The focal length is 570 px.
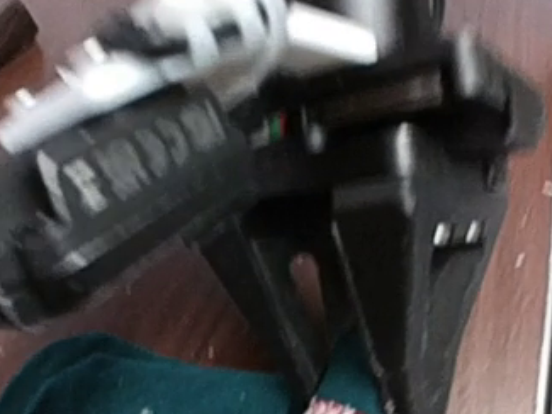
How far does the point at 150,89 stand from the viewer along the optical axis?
0.274 ft

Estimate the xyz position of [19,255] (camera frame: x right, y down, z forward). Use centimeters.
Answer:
(-3.3, 0.6, 6.8)

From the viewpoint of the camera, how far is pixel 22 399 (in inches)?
6.62

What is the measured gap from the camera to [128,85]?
80 mm

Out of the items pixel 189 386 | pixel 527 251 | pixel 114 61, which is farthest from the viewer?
pixel 527 251

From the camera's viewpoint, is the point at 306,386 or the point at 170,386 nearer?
the point at 306,386

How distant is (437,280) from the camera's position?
0.153 meters

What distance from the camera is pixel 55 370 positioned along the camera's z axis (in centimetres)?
17.7

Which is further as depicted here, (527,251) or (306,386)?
(527,251)

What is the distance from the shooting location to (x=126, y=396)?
17.1 centimetres

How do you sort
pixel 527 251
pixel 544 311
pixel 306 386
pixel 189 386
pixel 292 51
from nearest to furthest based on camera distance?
pixel 292 51 → pixel 306 386 → pixel 189 386 → pixel 544 311 → pixel 527 251

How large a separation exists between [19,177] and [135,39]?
0.086 feet

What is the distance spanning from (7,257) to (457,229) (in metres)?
0.106

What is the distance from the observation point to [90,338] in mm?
189

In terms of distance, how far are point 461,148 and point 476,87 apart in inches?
0.89

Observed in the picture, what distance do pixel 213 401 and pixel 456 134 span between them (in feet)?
0.348

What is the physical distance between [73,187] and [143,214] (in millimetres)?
11

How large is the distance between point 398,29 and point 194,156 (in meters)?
0.073

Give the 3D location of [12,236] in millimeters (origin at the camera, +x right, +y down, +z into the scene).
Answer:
(-34, 3, 68)

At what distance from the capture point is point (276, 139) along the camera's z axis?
133 mm

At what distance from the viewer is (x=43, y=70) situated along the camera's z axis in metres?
0.338

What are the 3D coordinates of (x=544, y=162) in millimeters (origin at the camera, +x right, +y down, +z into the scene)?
(140, -26, 276)

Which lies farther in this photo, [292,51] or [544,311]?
[544,311]
